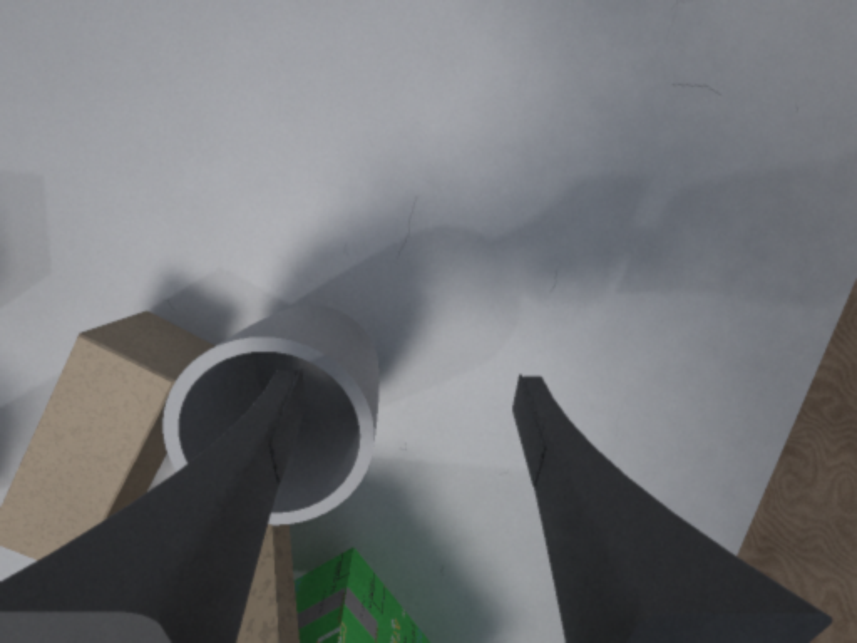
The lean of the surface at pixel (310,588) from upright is 0°.
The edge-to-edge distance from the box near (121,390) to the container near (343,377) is 0.4 in.
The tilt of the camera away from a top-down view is 14°.
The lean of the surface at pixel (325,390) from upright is 90°.
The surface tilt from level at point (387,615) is 90°.
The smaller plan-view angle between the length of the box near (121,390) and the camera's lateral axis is 59°.
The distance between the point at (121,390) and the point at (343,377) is 3.4 in.
